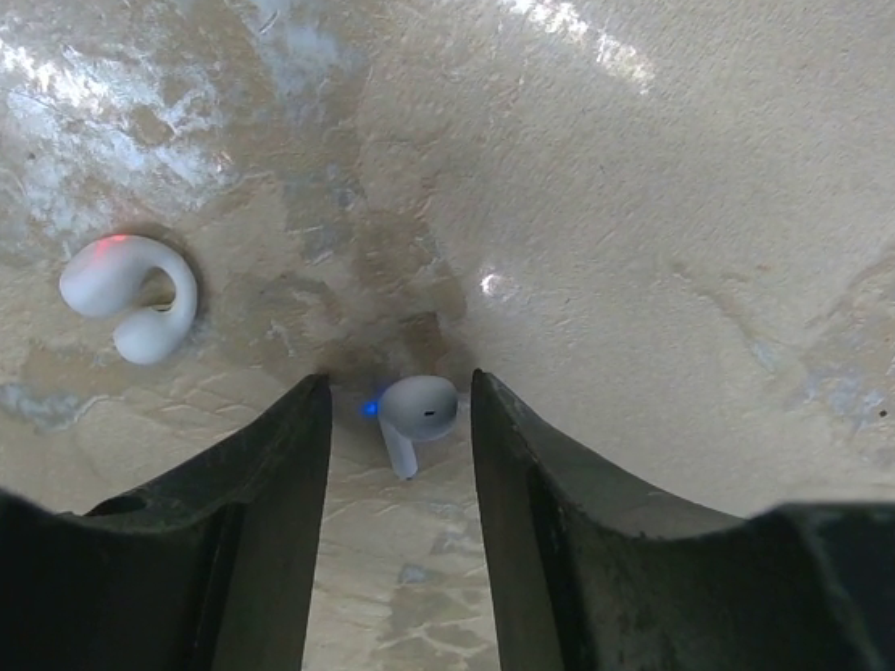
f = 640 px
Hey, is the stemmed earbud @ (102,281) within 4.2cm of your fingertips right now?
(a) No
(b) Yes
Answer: a
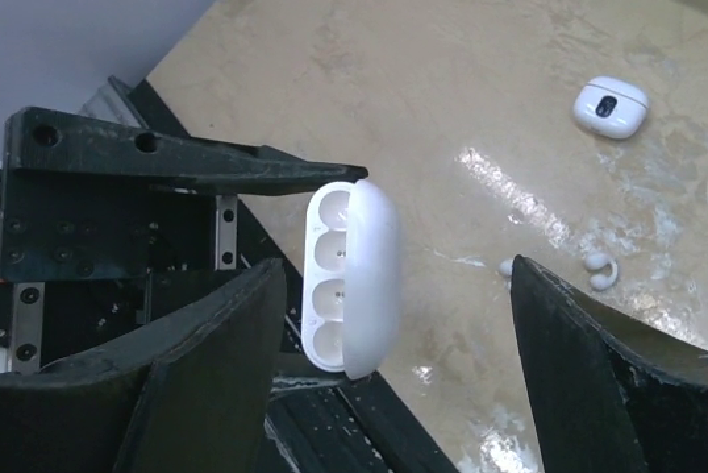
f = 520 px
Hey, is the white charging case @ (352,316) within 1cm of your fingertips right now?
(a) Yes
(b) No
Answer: b
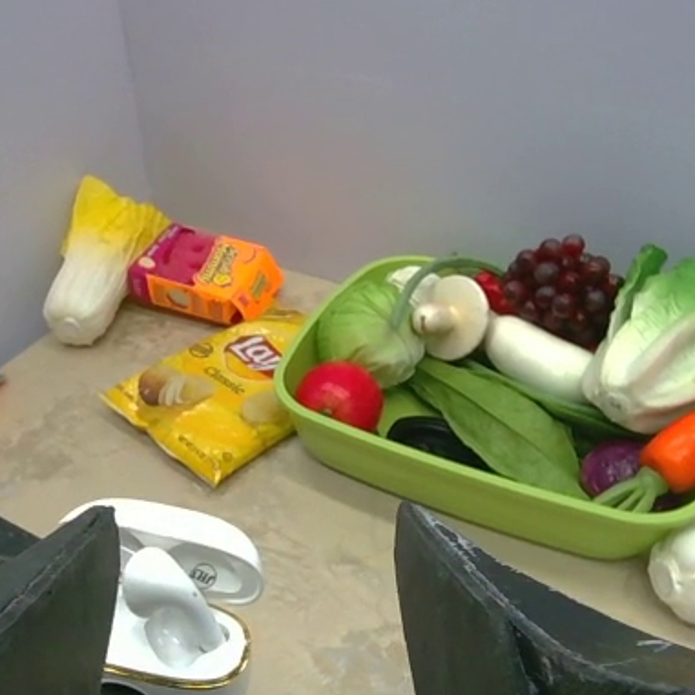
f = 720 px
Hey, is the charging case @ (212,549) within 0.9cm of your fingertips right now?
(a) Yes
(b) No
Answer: b
